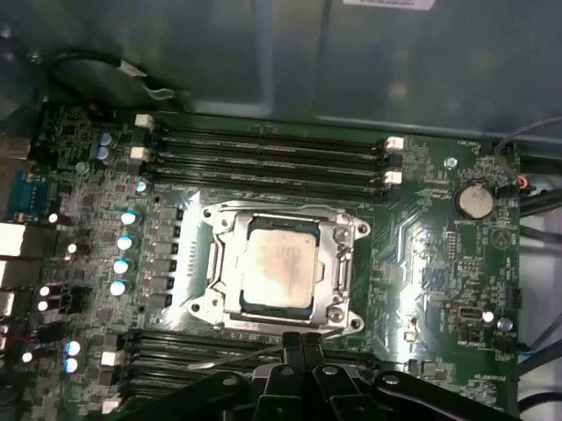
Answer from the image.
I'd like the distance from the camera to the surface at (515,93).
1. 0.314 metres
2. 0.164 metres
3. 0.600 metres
2.
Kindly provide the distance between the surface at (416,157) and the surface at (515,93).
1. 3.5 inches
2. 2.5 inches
2.
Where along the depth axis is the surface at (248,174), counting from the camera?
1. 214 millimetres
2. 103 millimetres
1.
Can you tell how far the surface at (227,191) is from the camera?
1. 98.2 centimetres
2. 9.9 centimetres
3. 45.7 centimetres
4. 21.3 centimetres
4.
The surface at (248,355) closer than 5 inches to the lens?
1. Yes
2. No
2.
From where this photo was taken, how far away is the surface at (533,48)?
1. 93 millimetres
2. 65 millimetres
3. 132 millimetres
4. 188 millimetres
3.
